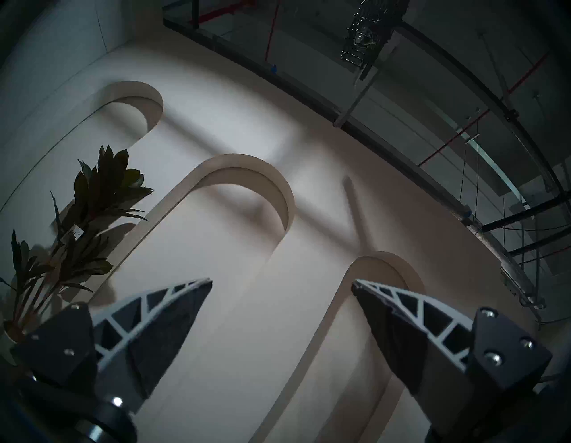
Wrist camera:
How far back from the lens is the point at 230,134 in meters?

~1.66 meters

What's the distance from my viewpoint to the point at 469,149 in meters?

~3.20 meters

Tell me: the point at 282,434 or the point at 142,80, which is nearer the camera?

the point at 282,434

